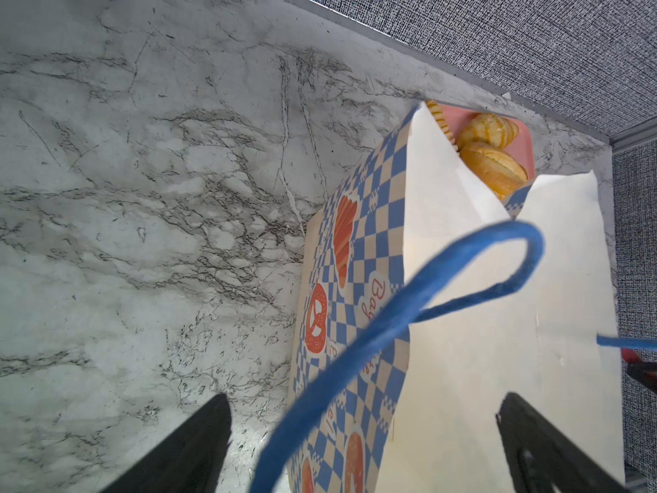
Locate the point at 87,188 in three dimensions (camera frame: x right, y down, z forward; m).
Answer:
(-0.250, -0.056, 0.323)

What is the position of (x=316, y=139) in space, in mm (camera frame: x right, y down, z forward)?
(-13, -140, 397)

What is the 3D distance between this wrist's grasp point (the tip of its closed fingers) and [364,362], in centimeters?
5.8

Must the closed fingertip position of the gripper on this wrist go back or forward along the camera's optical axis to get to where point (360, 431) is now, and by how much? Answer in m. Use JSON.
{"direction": "forward", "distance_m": 0.042}

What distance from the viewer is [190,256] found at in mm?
341

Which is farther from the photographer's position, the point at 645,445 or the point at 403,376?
the point at 645,445

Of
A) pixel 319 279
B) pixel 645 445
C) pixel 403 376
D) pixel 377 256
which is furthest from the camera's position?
pixel 645 445

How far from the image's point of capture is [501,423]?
7.0 centimetres

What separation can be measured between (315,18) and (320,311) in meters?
0.416

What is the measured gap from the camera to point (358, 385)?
0.481 ft

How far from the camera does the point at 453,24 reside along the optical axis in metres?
0.422

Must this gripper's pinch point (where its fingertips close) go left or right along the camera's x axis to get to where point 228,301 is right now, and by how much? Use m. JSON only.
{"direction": "left", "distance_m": 0.128}

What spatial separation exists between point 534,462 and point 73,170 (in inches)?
16.69

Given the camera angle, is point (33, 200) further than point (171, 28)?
No

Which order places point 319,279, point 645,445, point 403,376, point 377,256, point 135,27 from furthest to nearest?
1. point 645,445
2. point 135,27
3. point 319,279
4. point 377,256
5. point 403,376

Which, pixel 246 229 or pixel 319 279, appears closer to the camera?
pixel 319 279

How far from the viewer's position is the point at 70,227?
1.038ft

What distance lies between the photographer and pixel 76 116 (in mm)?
328

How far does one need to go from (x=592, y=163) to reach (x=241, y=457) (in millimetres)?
851

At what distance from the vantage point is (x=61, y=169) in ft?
1.048

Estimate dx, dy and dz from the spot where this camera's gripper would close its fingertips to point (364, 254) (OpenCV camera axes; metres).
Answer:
(0.009, -0.048, 0.055)

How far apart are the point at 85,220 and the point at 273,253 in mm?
191

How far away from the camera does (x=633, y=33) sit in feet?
1.279

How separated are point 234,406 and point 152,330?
0.121m

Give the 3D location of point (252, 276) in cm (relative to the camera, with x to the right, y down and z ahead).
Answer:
(-9.1, 3.6, 35.5)

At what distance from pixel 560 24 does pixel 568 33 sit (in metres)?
0.025

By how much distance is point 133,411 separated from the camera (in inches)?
12.30
